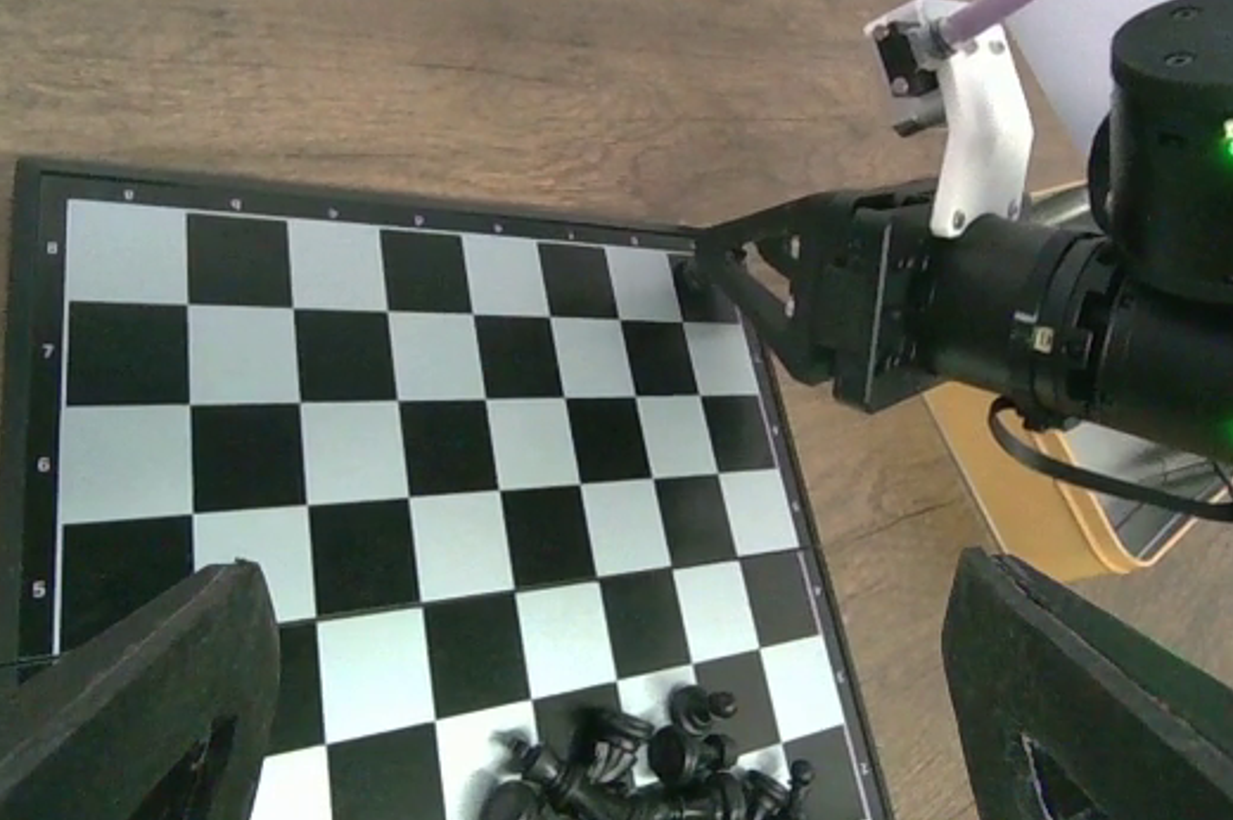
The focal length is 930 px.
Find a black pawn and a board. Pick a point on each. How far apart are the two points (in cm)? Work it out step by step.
Black pawn: at (695, 707), depth ≈ 30.8 cm
Board: at (494, 451), depth ≈ 31.3 cm
Offset across the image ≈ 10.8 cm
Depth offset = 31.3 − 30.8 = 0.5 cm
Straight-line distance = √(offset across the image² + depth offset²) = √(10.8² + 0.5²) = 10.8 cm
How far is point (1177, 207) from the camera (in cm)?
21.7
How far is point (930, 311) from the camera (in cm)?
29.5
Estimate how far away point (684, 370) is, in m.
0.373
